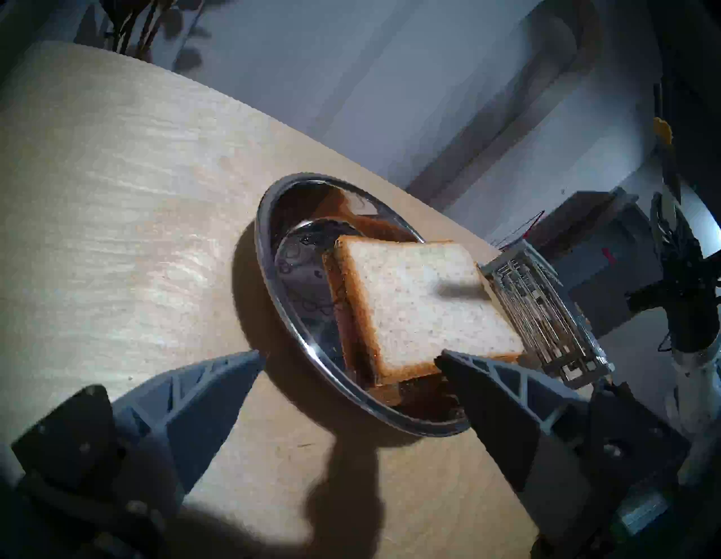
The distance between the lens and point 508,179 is 7.2ft.
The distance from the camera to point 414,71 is 4.2ft.
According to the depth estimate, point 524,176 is 7.3ft from the camera.
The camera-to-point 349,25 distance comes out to 3.9ft.
